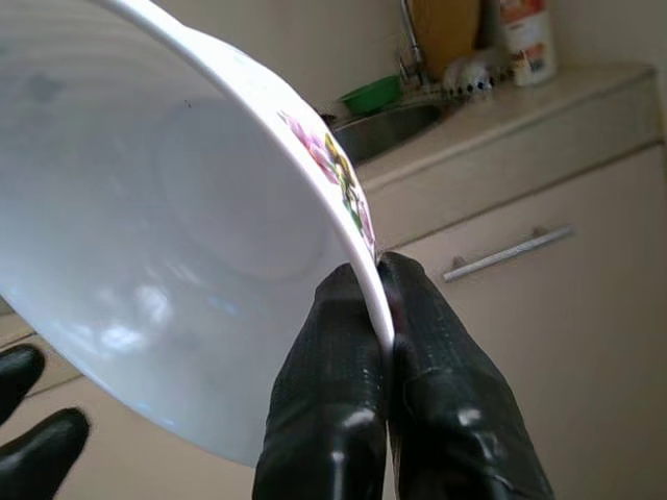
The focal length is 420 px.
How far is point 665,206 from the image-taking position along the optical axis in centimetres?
48.0

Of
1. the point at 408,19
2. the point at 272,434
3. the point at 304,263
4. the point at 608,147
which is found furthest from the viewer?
the point at 408,19

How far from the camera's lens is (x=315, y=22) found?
91.7 cm

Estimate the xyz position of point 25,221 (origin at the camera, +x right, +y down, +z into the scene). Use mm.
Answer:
(-105, -8, 143)

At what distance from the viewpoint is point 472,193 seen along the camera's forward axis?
0.463m

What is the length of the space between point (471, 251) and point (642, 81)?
239mm

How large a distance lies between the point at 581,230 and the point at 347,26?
688 mm

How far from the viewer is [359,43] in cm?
94.0

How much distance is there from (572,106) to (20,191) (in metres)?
0.473

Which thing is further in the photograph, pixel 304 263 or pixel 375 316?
pixel 304 263

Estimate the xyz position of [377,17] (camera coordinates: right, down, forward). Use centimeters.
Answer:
(9.8, -49.9, 92.5)

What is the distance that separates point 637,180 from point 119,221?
52.3cm

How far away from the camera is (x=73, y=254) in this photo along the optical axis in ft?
0.495

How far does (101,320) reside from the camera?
0.508 ft

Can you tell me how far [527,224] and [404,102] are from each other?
18.73 inches

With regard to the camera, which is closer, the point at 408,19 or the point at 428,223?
the point at 428,223

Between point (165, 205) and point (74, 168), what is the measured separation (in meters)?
0.030

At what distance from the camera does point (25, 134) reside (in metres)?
0.127

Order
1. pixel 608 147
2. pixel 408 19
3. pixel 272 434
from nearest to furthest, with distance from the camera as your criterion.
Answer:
pixel 272 434 → pixel 608 147 → pixel 408 19

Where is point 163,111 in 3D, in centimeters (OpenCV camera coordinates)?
(-5.0, -3.9, 12.3)

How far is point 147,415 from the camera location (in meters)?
0.147

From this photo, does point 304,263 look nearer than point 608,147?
Yes

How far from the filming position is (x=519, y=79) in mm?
564
